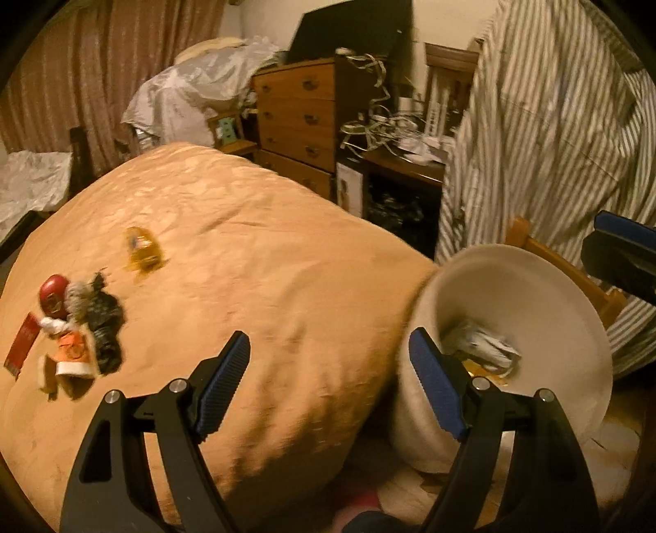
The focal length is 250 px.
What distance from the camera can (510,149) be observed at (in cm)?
48.3

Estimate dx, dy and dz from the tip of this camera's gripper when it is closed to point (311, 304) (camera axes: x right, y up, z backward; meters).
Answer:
(-0.019, 0.000, -0.114)

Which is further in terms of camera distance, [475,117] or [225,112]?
[225,112]

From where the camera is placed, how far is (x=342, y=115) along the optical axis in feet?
3.298

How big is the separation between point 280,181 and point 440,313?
369mm

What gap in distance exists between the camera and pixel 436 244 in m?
0.786

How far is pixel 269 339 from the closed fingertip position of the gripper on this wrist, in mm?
106

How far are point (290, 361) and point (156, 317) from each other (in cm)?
16.8

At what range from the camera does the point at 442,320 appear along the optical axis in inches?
12.53

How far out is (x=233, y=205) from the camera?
1.292 feet

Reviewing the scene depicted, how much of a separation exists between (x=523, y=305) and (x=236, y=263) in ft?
1.283

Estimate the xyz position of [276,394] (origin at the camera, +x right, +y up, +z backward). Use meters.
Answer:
(-0.045, -0.104, -0.186)

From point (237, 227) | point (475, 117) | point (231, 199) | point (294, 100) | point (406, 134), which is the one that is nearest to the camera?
point (237, 227)

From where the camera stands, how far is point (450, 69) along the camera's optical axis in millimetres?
756

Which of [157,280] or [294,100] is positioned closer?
[157,280]

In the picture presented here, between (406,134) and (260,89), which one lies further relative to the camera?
(260,89)

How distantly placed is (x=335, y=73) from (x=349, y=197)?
614mm

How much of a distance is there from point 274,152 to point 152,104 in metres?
1.192

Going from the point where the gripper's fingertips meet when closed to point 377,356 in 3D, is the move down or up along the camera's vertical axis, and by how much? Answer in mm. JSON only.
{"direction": "down", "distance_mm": 45}

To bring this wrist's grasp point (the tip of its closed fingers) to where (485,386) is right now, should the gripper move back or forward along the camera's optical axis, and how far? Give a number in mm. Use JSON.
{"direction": "back", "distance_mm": 62}

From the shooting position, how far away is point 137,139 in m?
1.453

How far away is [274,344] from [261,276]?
8.6cm

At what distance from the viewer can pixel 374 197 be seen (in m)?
1.001

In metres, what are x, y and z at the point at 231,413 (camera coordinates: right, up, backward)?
(-0.081, -0.117, -0.168)

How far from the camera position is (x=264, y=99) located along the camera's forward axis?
1.330 m

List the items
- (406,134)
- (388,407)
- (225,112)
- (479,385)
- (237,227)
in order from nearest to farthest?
(479,385), (388,407), (237,227), (406,134), (225,112)

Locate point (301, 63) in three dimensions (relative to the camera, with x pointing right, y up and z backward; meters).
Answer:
(-0.153, 1.051, -0.952)
